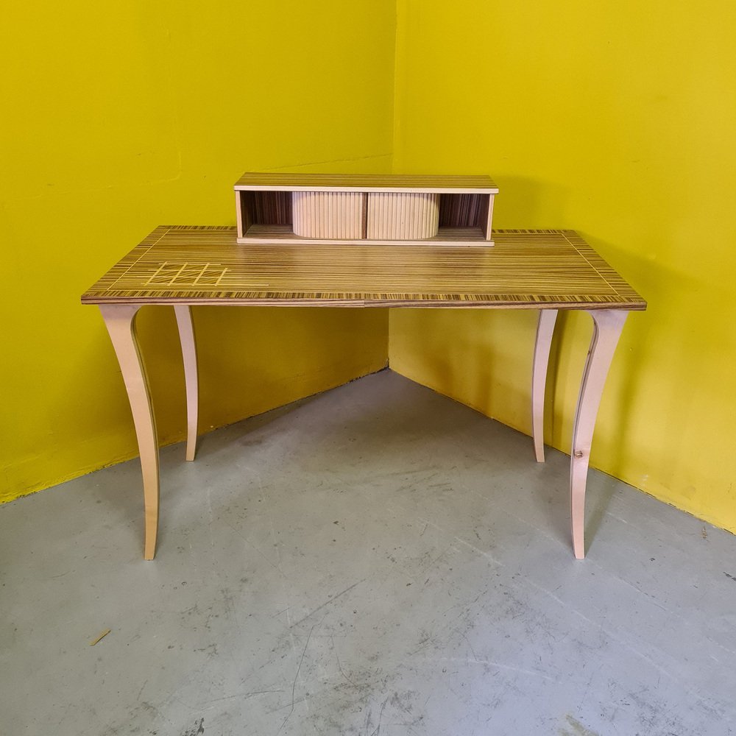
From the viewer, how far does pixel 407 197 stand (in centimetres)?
159

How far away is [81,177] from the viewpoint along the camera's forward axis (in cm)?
171

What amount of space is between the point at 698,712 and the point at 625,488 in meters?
0.74

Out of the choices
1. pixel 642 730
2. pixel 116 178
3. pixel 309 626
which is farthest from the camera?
pixel 116 178

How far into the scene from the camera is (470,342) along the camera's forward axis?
2.29 meters

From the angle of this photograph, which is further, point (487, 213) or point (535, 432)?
point (535, 432)

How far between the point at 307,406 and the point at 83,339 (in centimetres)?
81

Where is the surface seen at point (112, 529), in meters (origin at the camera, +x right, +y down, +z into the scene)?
(-0.68, 0.43, 1.73)

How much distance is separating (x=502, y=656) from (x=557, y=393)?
931 millimetres

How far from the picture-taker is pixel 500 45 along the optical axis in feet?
6.13

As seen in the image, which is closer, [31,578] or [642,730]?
[642,730]

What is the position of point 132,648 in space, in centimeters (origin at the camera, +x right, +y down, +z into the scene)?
(-50, 60, 137)

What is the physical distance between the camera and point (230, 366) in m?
2.18

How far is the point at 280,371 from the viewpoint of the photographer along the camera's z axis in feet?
7.59

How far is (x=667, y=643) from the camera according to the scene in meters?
1.39

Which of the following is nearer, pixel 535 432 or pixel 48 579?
pixel 48 579

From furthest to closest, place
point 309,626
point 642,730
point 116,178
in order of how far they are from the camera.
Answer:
point 116,178 > point 309,626 > point 642,730

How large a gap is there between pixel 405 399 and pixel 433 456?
1.34ft

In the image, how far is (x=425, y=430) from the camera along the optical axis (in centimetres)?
220

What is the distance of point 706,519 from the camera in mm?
1771

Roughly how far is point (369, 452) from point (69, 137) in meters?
1.23

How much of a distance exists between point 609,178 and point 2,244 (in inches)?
62.9

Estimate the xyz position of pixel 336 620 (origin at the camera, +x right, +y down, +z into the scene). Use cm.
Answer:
(-7, 56, 144)
